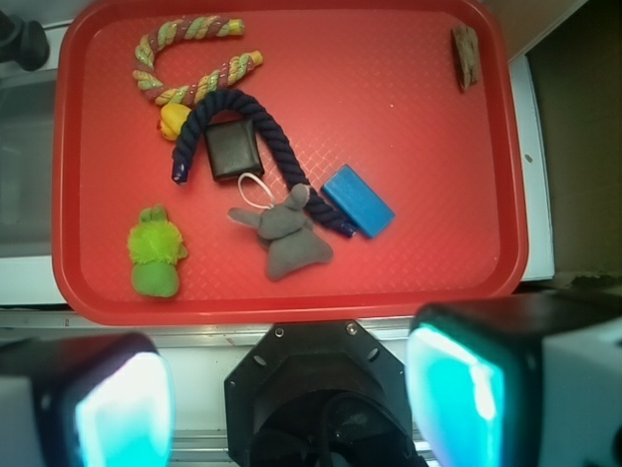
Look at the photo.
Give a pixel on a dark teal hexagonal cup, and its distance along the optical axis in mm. I'd need a view that shows the dark teal hexagonal cup, and this one doesn't.
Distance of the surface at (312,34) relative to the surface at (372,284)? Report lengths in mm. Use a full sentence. Between the surface at (372,284) and the surface at (312,34), the distance is 234 mm.
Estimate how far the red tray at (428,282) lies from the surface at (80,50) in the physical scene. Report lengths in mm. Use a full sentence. From the surface at (80,50) to the red tray at (428,282) it is 381 mm.
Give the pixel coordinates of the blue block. (359,201)
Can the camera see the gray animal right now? yes
